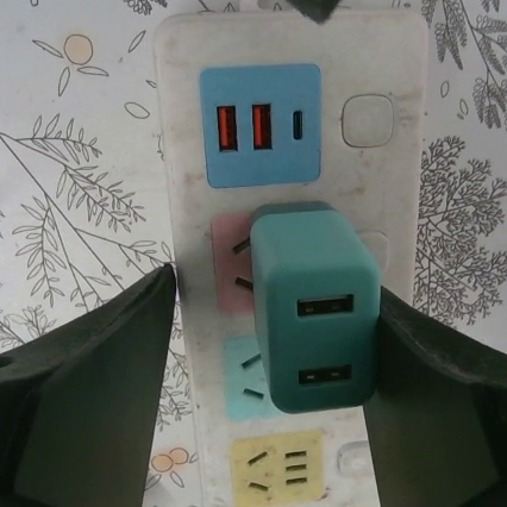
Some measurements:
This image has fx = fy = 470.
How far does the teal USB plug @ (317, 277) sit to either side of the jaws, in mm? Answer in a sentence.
To be in line with the teal USB plug @ (317, 277), the fingertips should slide 13 mm right.
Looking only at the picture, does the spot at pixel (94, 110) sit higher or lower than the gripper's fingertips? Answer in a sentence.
In the picture, the spot at pixel (94, 110) appears higher than the gripper's fingertips.
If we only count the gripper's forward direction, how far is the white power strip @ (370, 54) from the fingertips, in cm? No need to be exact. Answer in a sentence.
Projected onto the approach axis, the distance from the fingertips to the white power strip @ (370, 54) comes to 4 cm.
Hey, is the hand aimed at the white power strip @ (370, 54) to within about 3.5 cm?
no
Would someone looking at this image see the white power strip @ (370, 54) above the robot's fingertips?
Yes.
